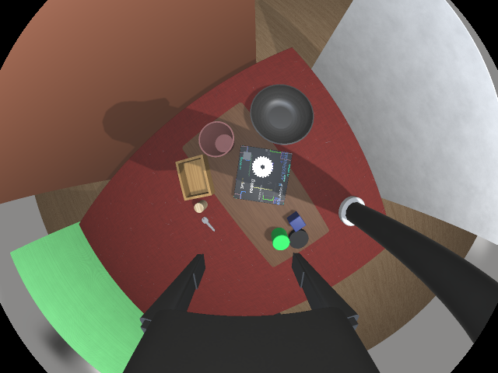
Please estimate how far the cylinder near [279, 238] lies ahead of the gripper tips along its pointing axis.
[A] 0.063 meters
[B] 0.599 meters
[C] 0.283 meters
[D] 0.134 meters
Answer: [C] 0.283 meters
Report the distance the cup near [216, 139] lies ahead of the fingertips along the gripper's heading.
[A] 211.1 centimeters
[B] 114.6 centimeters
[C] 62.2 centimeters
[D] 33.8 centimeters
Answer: [D] 33.8 centimeters
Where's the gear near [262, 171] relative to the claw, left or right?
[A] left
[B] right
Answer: [B] right
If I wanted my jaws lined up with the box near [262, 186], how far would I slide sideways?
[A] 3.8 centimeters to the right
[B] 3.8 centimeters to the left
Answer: [A] 3.8 centimeters to the right
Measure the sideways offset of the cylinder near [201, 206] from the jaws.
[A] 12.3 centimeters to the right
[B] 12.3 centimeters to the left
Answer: [B] 12.3 centimeters to the left
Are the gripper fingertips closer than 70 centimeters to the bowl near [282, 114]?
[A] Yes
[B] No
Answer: [A] Yes
